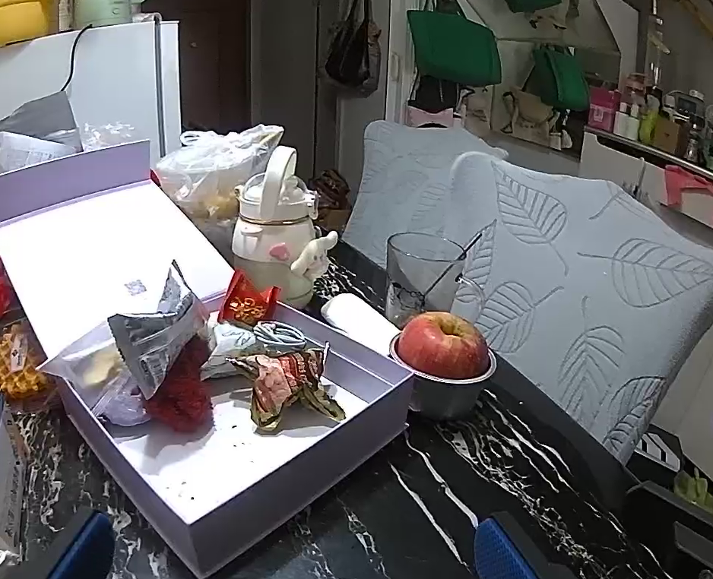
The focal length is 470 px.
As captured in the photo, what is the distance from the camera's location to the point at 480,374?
1.266ft

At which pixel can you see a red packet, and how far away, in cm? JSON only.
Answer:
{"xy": [250, 303], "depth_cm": 43.0}

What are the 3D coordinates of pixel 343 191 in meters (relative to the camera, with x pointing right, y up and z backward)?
(-0.062, 0.570, -2.662)

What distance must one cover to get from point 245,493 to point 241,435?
11.6cm

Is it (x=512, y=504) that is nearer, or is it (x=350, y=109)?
(x=512, y=504)

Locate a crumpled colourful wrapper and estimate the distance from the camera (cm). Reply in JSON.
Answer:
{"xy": [287, 384], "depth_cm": 36.2}

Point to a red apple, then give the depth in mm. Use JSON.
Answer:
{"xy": [444, 344], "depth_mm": 377}

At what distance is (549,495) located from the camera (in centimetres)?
33.3

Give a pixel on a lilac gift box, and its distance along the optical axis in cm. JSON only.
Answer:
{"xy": [292, 474], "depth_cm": 27.7}

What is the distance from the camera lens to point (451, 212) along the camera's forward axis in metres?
0.709

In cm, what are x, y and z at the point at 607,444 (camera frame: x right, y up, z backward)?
(30.8, -16.6, -48.0)

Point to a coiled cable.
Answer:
(281, 336)

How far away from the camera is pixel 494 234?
662 millimetres

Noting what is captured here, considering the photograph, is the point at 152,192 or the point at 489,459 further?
the point at 152,192

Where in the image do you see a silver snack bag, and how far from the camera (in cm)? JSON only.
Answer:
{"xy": [156, 330], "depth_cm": 31.9}

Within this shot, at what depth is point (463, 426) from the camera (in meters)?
0.403

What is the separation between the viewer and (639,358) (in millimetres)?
473

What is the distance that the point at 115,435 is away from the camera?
1.104 ft

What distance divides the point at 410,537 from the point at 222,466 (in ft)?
0.497

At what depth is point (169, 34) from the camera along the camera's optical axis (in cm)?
94.0

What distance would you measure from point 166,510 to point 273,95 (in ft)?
12.385

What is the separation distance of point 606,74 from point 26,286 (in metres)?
2.440

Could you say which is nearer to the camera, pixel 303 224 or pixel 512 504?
pixel 512 504
